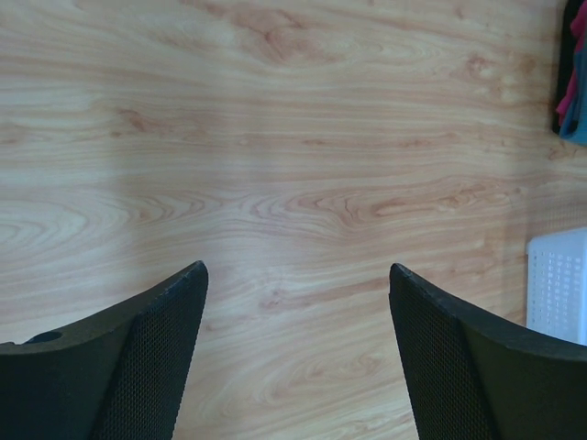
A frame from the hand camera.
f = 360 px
> What distance separates point [233, 236] from the camera?
0.366 meters
> Measured from the camera, is point [127, 413] farther than point [537, 60]? Answer yes or no.
no
> Quick one: point [538, 379] or point [112, 297], which is farther out from the camera?
point [112, 297]
> Point [53, 203] and point [196, 379]: how much farther off is the second one?
0.066 meters
> Point [233, 236] from point [112, 297], distance?
0.123 meters
